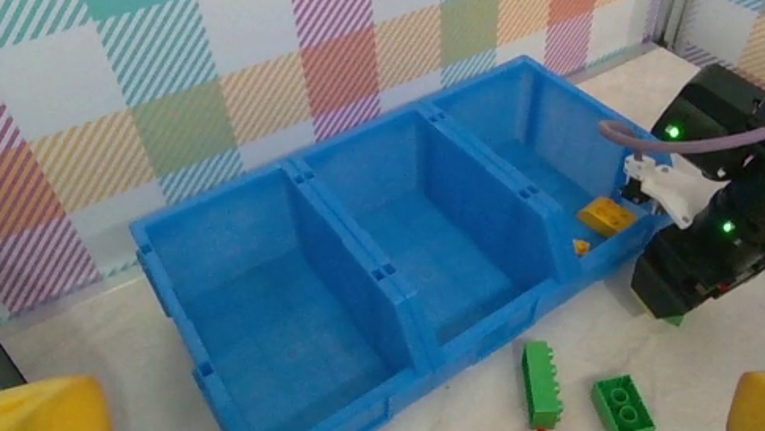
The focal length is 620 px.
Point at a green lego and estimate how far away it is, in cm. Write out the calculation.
Location: (615, 397)
Edge pixels: (601, 419), (641, 401)
Apparent size = √((641 − 601)² + (419 − 401)²) = 44 px
True size ≈ 3.7 cm
Distance from the camera = focal length × true size / apparent size = 620 × 3.7 / 44 = 52.1 cm
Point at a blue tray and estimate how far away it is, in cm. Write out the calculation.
Location: (335, 281)
Edge pixels: (352, 131), (462, 367)
Apparent size = √((462 − 352)² + (367 − 131)²) = 260 px
True size ≈ 24.7 cm
Distance from the camera = focal length × true size / apparent size = 620 × 24.7 / 260 = 58.9 cm
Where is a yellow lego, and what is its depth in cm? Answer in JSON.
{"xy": [604, 215], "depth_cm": 65.4}
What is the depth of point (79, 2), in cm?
49.4
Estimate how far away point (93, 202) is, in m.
0.601
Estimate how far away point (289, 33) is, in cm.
61.9
